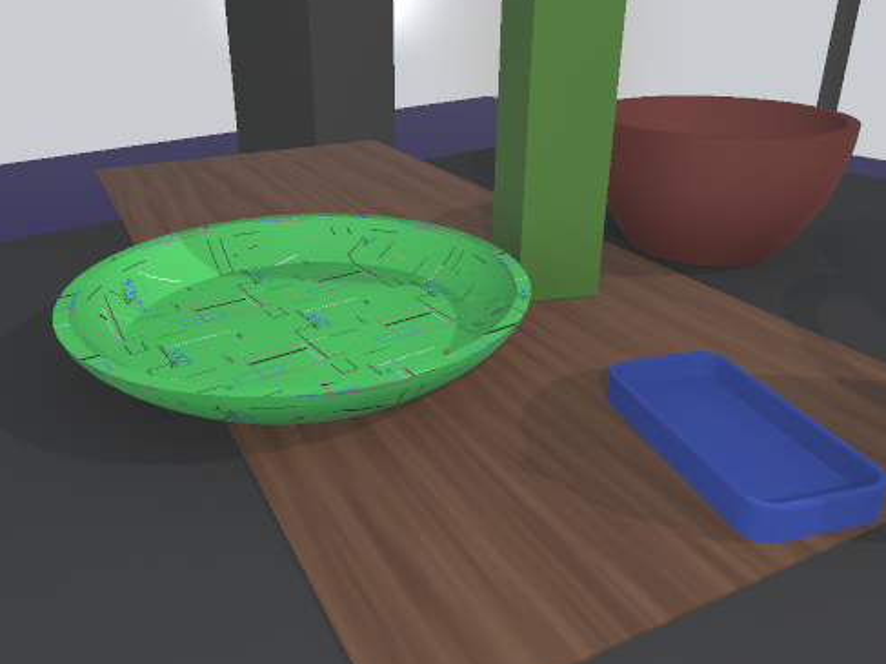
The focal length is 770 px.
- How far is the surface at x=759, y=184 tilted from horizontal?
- 78 deg.
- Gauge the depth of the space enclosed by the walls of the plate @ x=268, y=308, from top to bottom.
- 1.6 centimetres.
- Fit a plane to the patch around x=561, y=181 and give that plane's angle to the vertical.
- 0 deg.
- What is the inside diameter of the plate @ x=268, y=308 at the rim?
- 14.9 centimetres.
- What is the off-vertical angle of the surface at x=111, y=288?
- 38 deg.
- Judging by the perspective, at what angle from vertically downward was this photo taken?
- 64 deg.
